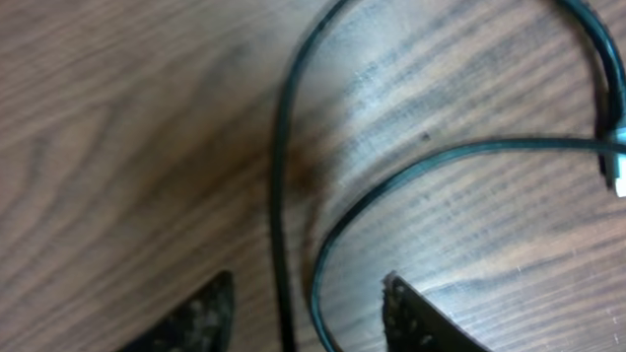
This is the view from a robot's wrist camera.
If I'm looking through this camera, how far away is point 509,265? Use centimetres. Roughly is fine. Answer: The depth of point 509,265 is 14 centimetres.
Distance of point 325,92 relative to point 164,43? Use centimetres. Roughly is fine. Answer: In the real scene, point 164,43 and point 325,92 are separated by 6 centimetres, point to point.
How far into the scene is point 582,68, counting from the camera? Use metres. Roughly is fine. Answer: Relative to the camera, point 582,68 sits at a depth of 0.12 metres.
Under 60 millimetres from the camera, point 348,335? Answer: Nope
